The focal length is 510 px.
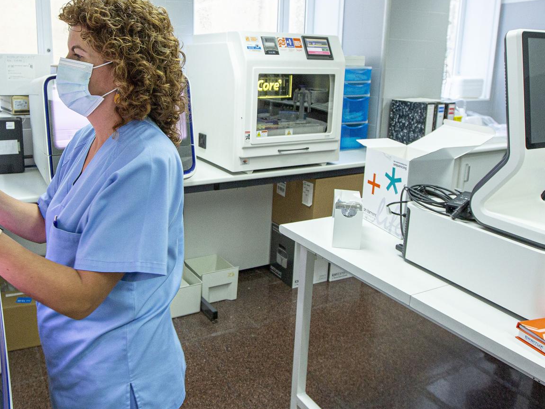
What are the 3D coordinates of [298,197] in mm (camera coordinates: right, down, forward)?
(158, -47, 3214)

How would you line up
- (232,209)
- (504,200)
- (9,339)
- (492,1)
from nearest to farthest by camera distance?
1. (504,200)
2. (9,339)
3. (232,209)
4. (492,1)

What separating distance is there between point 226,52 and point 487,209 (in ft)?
5.34

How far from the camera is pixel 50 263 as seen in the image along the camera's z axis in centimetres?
96

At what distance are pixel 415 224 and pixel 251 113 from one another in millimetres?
1239

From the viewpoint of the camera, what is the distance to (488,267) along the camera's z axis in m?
1.35

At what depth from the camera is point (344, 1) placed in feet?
12.5

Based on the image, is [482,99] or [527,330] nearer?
[527,330]

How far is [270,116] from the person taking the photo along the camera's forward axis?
2700 millimetres

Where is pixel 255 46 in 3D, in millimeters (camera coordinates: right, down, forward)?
(-88, -791, 2533)

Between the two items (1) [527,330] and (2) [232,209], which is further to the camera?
(2) [232,209]

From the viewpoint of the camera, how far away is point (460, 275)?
1.44 meters

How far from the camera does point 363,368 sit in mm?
2417

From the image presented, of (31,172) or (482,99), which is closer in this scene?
(31,172)

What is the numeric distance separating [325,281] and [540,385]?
1.33 meters

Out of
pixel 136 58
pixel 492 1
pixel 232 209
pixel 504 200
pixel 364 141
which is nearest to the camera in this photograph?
pixel 136 58

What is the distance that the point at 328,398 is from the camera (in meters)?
2.19

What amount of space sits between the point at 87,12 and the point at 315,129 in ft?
6.40

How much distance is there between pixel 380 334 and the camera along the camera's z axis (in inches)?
108

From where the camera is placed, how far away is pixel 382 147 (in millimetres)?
1861

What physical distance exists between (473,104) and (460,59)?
1.75 feet

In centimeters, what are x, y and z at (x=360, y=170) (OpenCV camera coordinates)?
(54, -21, 315)

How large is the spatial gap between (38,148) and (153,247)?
63.4 inches
